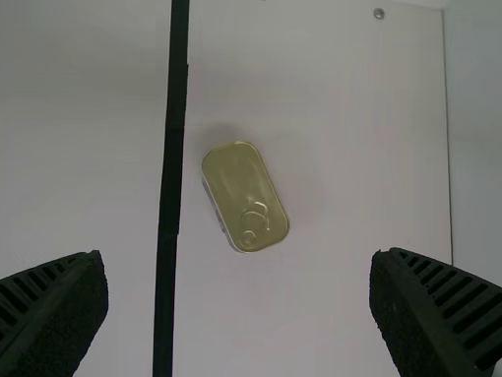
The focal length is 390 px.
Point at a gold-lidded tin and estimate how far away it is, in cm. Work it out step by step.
Pixel: (238, 184)
Edges: (221, 145), (265, 247)
Span in pixels = sqrt((265 - 221)**2 + (247 - 145)**2) = 111 px
Real span ~ 9.9 cm
Depth = focal length * real span / span in pixels = 390 * 9.9 / 111 = 34.8 cm
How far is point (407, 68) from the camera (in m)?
0.452
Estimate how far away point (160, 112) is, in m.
0.388
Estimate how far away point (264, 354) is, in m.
0.379
